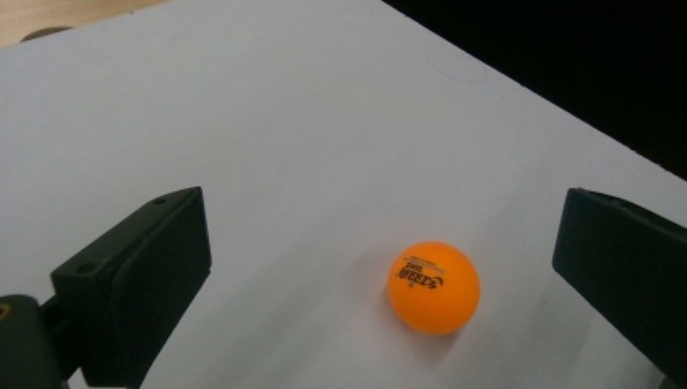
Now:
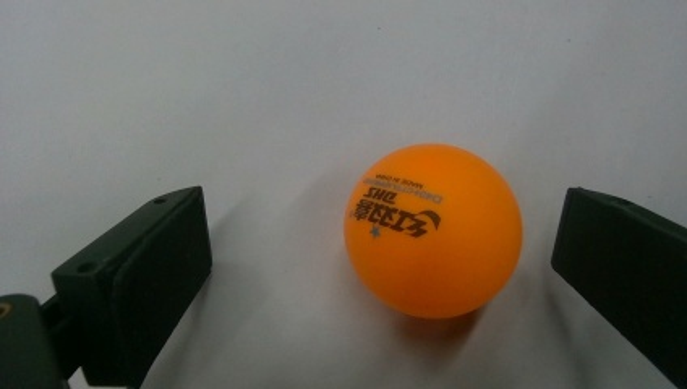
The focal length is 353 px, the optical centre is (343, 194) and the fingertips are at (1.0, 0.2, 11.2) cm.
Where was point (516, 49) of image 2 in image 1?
[482, 178]
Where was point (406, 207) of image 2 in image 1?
[427, 274]
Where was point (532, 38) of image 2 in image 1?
[492, 172]
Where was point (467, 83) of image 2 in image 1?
[453, 198]
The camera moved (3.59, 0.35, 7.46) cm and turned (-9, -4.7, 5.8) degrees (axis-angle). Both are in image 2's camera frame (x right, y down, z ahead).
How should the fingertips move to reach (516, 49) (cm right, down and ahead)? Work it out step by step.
Same point in image 1: (482, 178)
Lens distortion: small
With the camera's turn undone = (482, 178) rotated by (9, 4.7, -5.8) degrees = (515, 103)
Disparity in y = 103 - 49 = 54 px
Pixels from centre = 103 - 194 = -91 px
Depth = (focal length * move down - pixels from centre * move ahead) / disparity = (353 * 0.35 - (-91) * 7.46) / 54 = (123.55 - (-678.86)) / 54 = 802.41 / 54 = 14.9 cm
Right of the camera = (x - centre x) * depth / focal length = (516 - 343) * 14.9 / 353 = 7.3 cm
Down from the camera = (y - centre y) * depth / focal length = (49 - 194) * 14.9 / 353 = -6.1 cm
From the fingertips = (right, down, depth) - fingertips = (7.3, -6.1, 14.9) - (1.0, 0.2, 11.2) = (6.3, -6.3, 3.7) cm
If I closed now, would that point be between the fingertips? no
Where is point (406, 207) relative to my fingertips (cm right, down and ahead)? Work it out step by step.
Same point in image 1: (427, 274)
Lens distortion: small
With the camera's turn undone = (427, 274) rotated by (9, 4.7, -5.8) degrees = (461, 208)
Disparity in x = 461 - 406 = 55 px
Pixels from centre = 461 - 343 = 118 px
Depth = (focal length * move right - pixels from centre * move ahead) / disparity = (353 * 3.59 - 118 * 7.46) / 55 = (1267.27 - 880.28) / 55 = 386.99 / 55 = 7.0 cm
Right of the camera = (x - centre x) * depth / focal length = (406 - 343) * 7.0 / 353 = 1.2 cm
Down from the camera = (y - centre y) * depth / focal length = (207 - 194) * 7.0 / 353 = 0.3 cm
From the fingertips = (right, down, depth) - fingertips = (1.2, 0.3, 7.0) - (1.0, 0.2, 11.2) = (0.2, 0.1, -4.2) cm
If I closed now, would that point be between the fingertips? maybe
